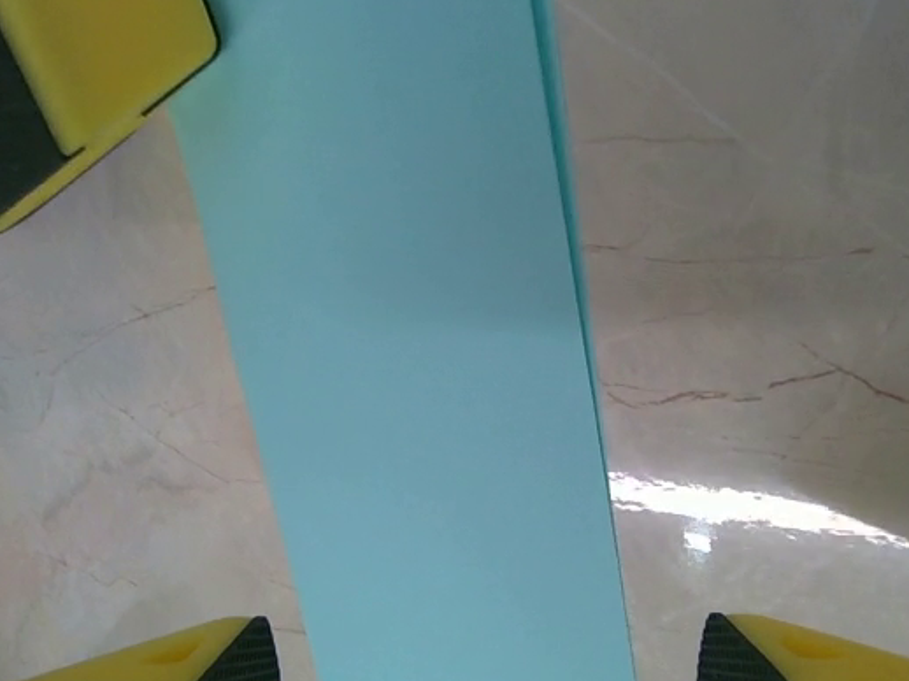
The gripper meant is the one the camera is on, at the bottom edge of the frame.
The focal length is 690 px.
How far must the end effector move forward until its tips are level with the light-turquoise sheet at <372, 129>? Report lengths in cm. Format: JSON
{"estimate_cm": 6.9}

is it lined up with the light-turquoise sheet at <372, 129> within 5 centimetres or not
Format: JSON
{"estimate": false}

